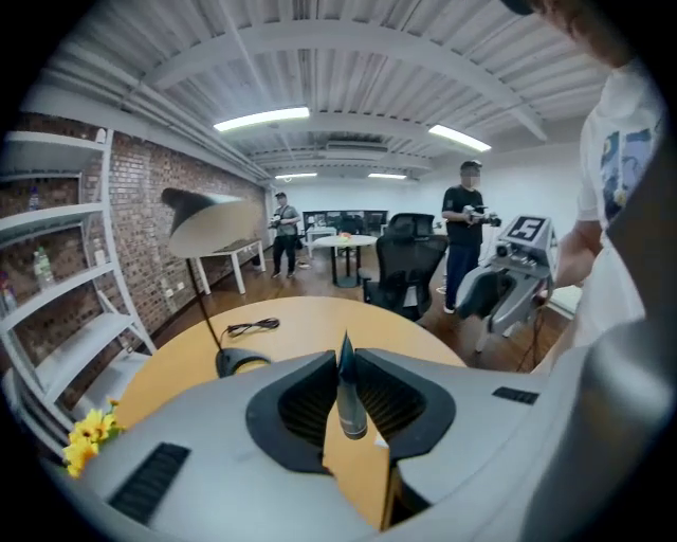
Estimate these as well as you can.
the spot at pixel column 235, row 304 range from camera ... 2.1 meters
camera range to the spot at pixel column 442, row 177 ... 3.9 meters
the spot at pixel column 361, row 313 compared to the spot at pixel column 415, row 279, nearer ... The spot at pixel column 361, row 313
